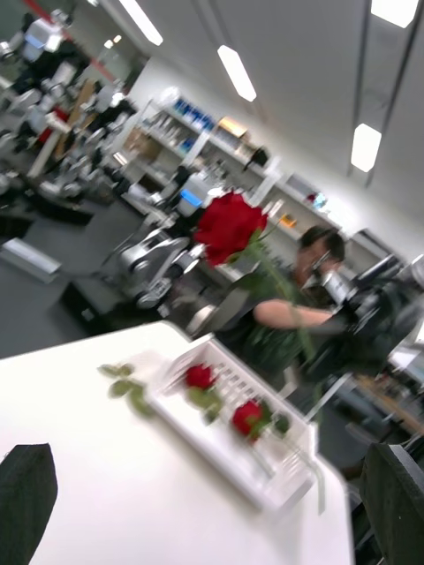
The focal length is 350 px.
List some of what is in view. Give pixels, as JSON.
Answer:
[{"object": "red rose", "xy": [230, 224]}]

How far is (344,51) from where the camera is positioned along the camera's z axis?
3.035 metres

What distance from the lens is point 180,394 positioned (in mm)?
813

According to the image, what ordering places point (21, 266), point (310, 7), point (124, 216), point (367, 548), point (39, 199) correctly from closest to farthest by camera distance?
point (367, 548) < point (21, 266) < point (310, 7) < point (39, 199) < point (124, 216)

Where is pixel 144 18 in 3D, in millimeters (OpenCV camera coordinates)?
(-990, -4000, 5166)

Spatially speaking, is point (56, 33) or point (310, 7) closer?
point (56, 33)

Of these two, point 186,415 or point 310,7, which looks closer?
point 186,415

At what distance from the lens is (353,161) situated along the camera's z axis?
5.072 meters

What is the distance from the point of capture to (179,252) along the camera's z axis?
7.491 ft

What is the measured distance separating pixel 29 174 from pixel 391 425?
5.191 meters

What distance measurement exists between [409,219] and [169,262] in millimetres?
4558

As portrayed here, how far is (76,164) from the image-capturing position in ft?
12.036

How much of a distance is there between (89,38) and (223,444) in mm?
6657

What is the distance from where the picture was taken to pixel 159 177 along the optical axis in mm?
6382

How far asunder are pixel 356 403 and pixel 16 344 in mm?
3992

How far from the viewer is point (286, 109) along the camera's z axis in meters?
5.012

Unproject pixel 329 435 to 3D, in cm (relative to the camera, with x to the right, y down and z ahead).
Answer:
(115.0, 147.2, 330.4)

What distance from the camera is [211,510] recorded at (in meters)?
0.589
